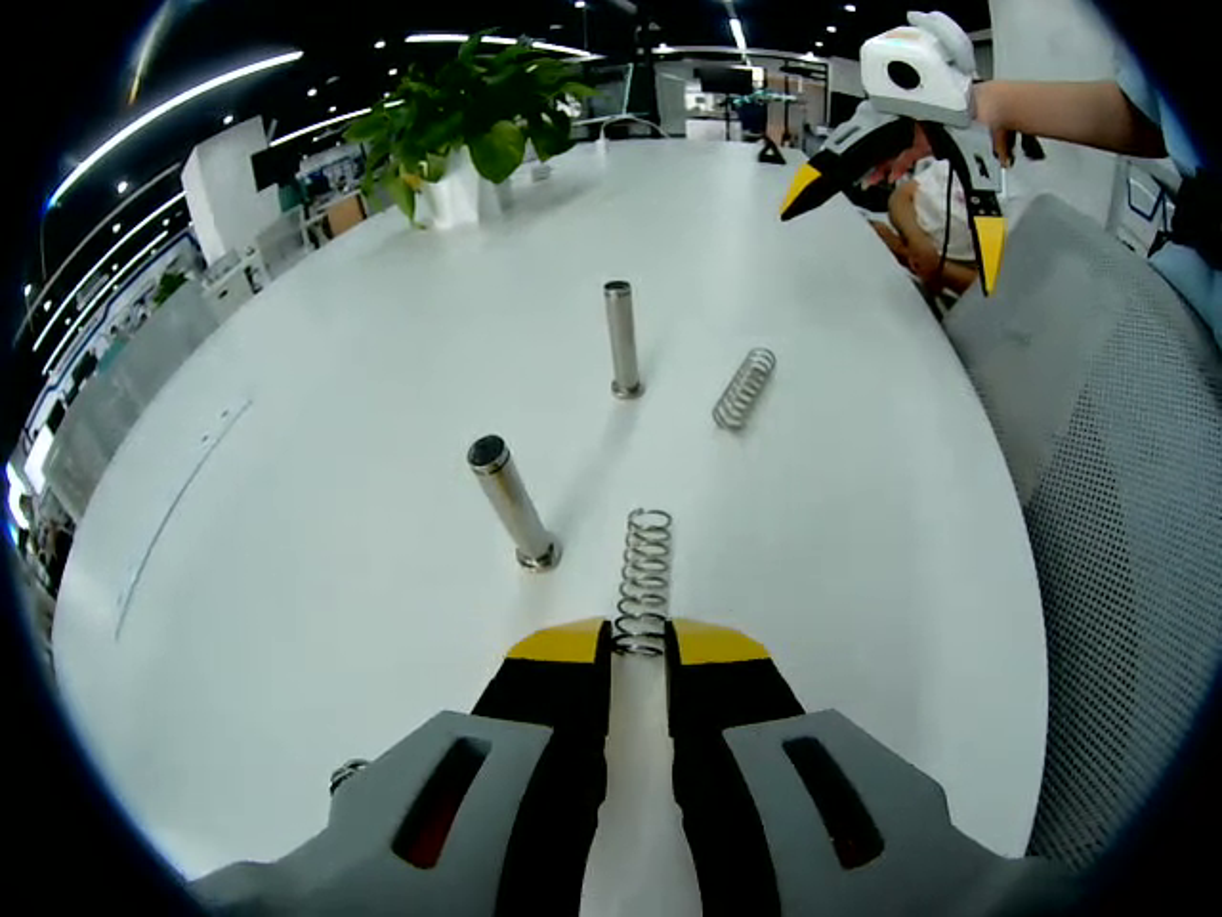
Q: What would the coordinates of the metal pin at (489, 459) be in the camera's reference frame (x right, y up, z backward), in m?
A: (-0.035, -0.004, -0.100)
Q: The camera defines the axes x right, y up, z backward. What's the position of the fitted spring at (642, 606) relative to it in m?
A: (0.005, -0.053, -0.127)
